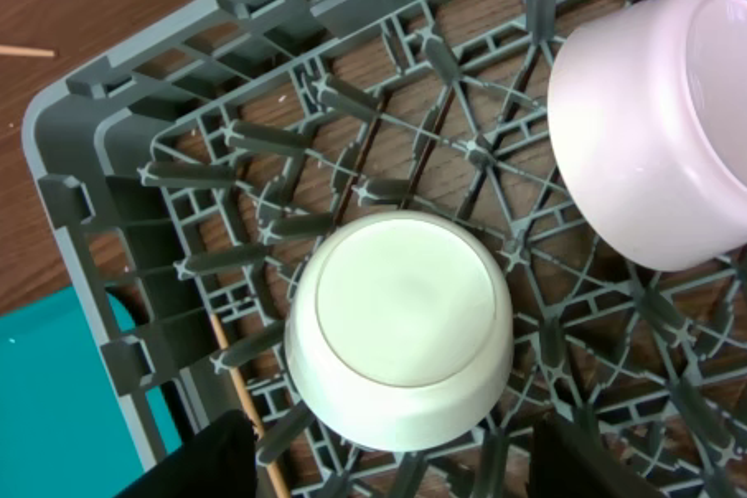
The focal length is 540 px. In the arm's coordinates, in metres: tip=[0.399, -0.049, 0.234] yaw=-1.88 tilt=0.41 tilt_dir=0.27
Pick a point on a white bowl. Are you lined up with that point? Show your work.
White bowl: pixel (401, 312)
Spot straight below the gripper: (470, 295)
Error right in the picture ≈ -0.028 m
Error up in the picture ≈ -0.007 m
Picture right, in the arm's axes = (cos(yaw), sin(yaw)) = (cos(-1.88), sin(-1.88)) = (-0.304, -0.953)
Picture up, in the arm's axes = (-sin(yaw), cos(yaw)) = (0.953, -0.304)
Move = error right × picture right + error up × picture up = -0.028 × (-0.304, -0.953) + (-0.007) × (0.953, -0.304) = (0.002, 0.029) m
Goal = tip + move = (0.399, -0.049) + (0.002, 0.029) = (0.401, -0.020) m
Length of the move = √(0.002² + 0.029²) = 0.029 m
Lined up (within 0.02 m)? 0.029 ≥ 0.02, so no
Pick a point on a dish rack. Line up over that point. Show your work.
Dish rack: pixel (324, 99)
Spot straight below the gripper: (470, 295)
Error right in the picture ≈ -0.070 m
Error up in the picture ≈ 0.089 m
Picture right, in the arm's axes = (cos(yaw), sin(yaw)) = (cos(-1.88), sin(-1.88)) = (-0.304, -0.953)
Picture up, in the arm's axes = (-sin(yaw), cos(yaw)) = (0.953, -0.304)
Move = error right × picture right + error up × picture up = -0.070 × (-0.304, -0.953) + 0.089 × (0.953, -0.304) = (0.106, 0.040) m
Goal = tip + move = (0.399, -0.049) + (0.106, 0.040) = (0.505, -0.009) m
Length of the move = √(0.106² + 0.040²) = 0.113 m
Lined up before moving (within 0.02 m)? 0.113 ≥ 0.02, so no
